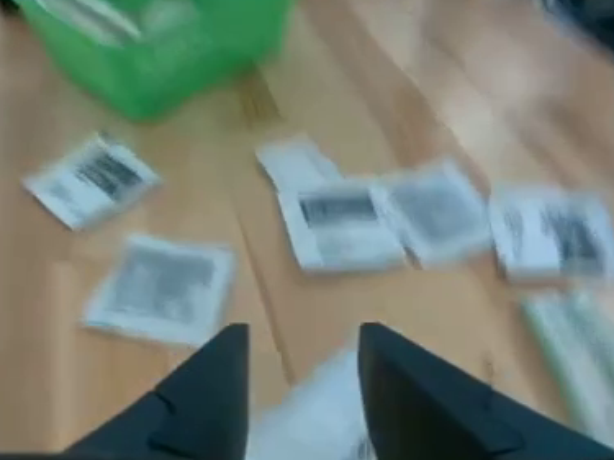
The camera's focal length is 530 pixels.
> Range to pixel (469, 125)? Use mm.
330 millimeters or so.
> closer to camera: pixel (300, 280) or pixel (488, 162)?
Pixel (300, 280) sits closer.
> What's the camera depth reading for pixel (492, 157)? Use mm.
Roughly 310 millimeters.
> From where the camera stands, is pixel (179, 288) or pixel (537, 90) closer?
Pixel (179, 288) is closer.
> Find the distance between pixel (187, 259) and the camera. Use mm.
Looks like 246 millimeters.
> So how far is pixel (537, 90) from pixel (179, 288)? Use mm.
Roughly 266 millimeters.
